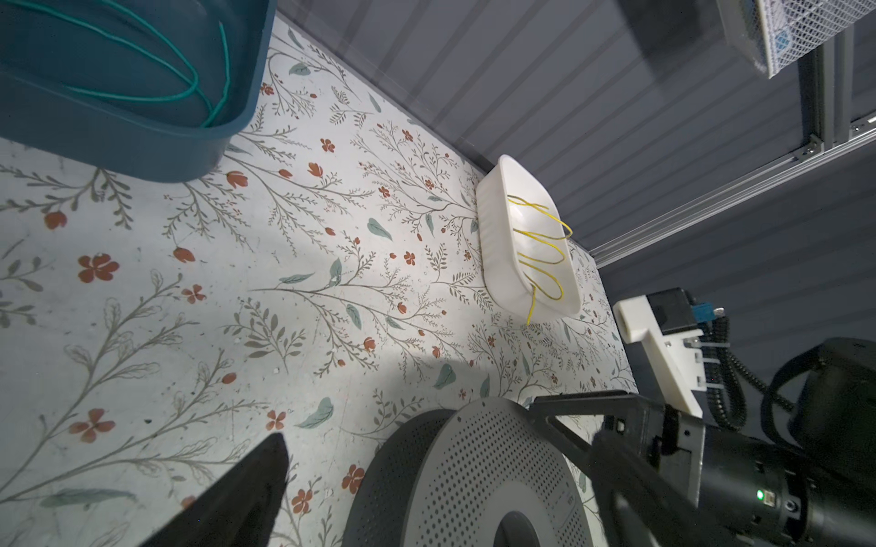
1. Turn this photo upside down. Is the grey perforated spool @ [494, 472] then to the right or left of the gripper?
Left
2. If a rail moved the gripper sideways until it reached the grey perforated spool @ [494, 472], would it carry the gripper right or left in the camera image?
Right
